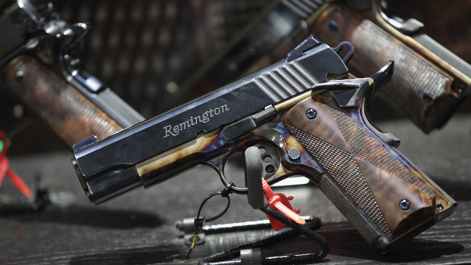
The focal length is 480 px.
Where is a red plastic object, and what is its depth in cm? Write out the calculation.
Location: (280, 206)
Edge pixels: (262, 178), (301, 224)
Apparent size = √((301 − 262)² + (224 − 178)²) = 60 px
Physical size ≈ 3.5 cm
Distance = focal length × physical size / apparent size = 480 × 3.5 / 60 = 28.0 cm
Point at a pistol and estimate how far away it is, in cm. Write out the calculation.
Location: (283, 134)
Edge pixels: (77, 143), (456, 205)
Apparent size = √((456 − 77)² + (205 − 143)²) = 384 px
Physical size ≈ 23.0 cm
Distance = focal length × physical size / apparent size = 480 × 23.0 / 384 = 28.8 cm
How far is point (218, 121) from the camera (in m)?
0.293
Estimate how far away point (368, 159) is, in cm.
26.7
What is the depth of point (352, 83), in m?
0.281
